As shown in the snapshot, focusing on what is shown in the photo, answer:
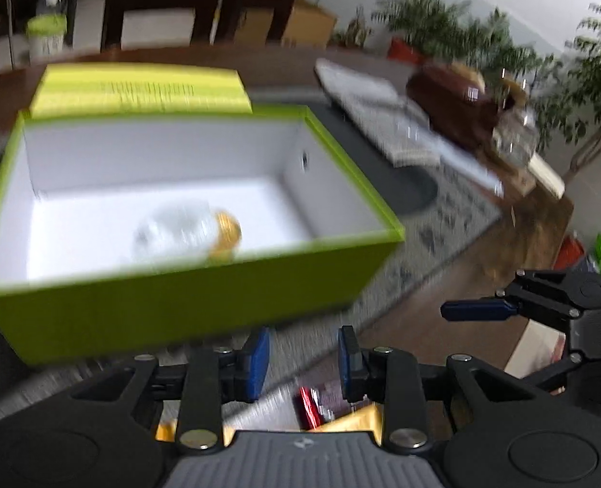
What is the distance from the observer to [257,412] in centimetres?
23.0

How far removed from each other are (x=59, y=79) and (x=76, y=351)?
0.356 metres

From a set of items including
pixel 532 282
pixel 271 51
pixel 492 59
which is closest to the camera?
pixel 532 282

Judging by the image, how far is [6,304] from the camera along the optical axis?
0.135m

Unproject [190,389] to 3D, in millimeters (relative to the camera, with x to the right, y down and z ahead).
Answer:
(-26, 35, 77)

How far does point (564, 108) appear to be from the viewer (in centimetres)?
147.5

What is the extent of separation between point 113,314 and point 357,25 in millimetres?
2889

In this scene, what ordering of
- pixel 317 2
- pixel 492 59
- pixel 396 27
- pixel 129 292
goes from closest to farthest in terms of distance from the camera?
pixel 129 292
pixel 492 59
pixel 396 27
pixel 317 2

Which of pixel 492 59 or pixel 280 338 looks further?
pixel 492 59

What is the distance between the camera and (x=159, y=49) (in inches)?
21.19

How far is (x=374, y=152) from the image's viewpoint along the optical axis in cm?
54.1

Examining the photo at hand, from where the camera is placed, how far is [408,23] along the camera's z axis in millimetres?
2112

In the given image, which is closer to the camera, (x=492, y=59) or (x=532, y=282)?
(x=532, y=282)

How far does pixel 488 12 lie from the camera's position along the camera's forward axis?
184.6cm

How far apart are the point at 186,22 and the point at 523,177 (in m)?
2.787

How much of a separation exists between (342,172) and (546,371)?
0.766 ft

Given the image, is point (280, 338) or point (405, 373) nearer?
point (405, 373)

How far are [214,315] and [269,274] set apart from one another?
0.159 feet

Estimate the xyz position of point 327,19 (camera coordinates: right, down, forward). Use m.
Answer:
(0.178, -1.487, 2.022)

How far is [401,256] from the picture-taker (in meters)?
0.396

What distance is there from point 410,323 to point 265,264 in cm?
19.3

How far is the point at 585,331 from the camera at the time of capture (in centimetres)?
13.8

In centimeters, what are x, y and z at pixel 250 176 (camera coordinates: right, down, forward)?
(-5.5, -7.5, 38.6)
